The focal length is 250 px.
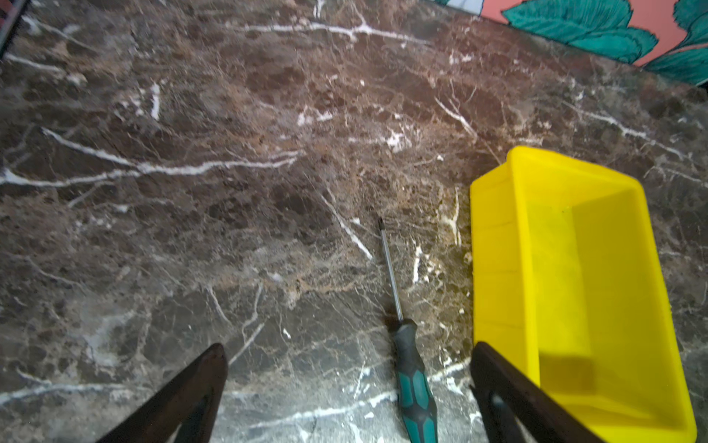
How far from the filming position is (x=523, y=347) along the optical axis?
0.678 feet

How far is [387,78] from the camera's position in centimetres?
33.0

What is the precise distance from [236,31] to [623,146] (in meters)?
0.61

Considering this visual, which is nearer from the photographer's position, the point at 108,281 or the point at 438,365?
the point at 108,281

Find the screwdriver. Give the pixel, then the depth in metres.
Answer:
(411, 379), 0.220 metres

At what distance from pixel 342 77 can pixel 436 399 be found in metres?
0.35

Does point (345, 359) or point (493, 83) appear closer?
point (345, 359)

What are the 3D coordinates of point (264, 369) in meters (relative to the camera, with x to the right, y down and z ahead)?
(-0.076, 0.127, 0.220)

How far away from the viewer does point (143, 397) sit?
0.642 ft

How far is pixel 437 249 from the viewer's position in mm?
288

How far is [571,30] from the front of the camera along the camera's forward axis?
1.481 feet

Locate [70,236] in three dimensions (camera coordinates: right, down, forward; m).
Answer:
(-0.236, 0.016, 0.209)

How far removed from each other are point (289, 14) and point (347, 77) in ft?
0.35

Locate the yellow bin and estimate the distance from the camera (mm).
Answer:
[494, 268], 253 mm

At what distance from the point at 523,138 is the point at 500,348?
11.06 inches

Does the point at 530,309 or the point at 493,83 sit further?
the point at 493,83

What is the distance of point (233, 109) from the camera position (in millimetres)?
270

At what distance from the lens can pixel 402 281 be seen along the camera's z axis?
26.9 cm

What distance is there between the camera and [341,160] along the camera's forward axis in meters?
0.28
